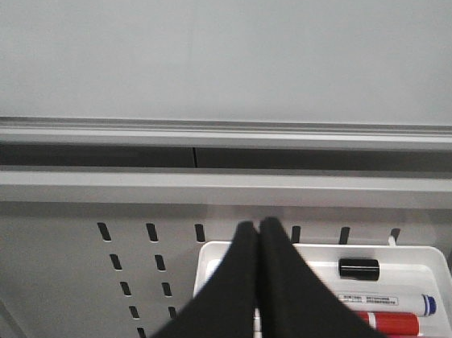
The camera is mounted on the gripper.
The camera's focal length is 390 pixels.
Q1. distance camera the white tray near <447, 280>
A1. Estimated at 31.2 centimeters.

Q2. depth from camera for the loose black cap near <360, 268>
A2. It's roughly 32.3 centimeters from the lens.

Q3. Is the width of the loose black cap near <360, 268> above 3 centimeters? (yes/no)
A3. No.

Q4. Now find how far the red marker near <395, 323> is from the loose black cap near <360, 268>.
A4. About 4.7 centimeters.

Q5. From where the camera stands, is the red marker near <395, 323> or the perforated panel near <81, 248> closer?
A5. The red marker is nearer.

